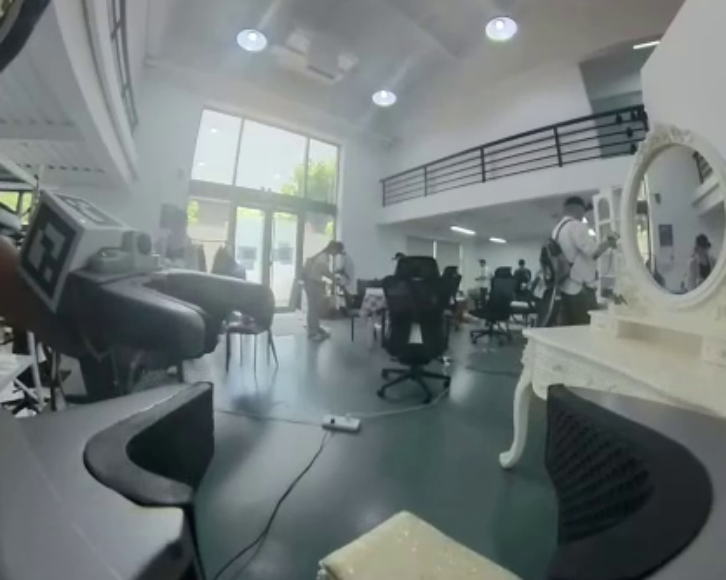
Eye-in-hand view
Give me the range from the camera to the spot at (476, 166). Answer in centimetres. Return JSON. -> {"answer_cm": 491.6}
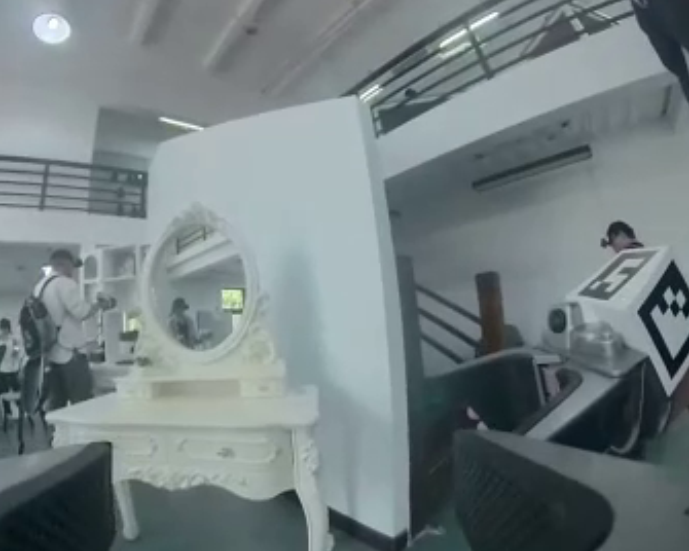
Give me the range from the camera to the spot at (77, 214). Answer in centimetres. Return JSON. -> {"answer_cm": 352.9}
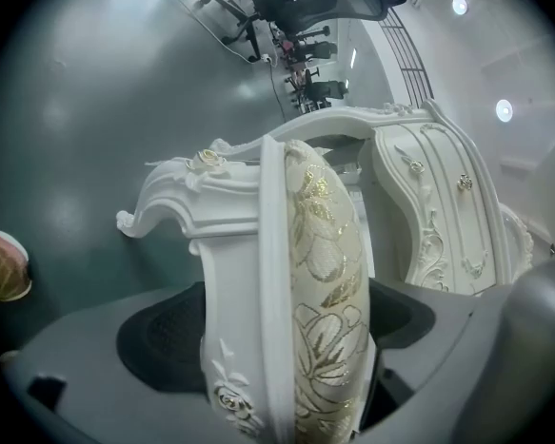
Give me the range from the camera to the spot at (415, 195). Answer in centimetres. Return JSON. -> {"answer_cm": 19.2}
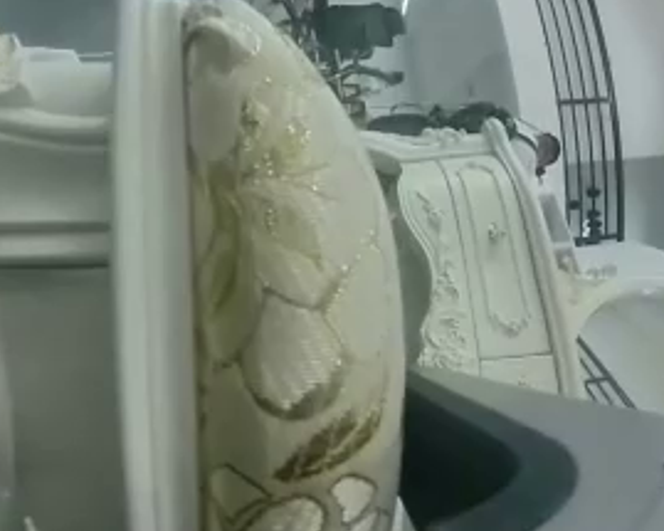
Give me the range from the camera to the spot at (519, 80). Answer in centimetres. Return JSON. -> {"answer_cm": 404.9}
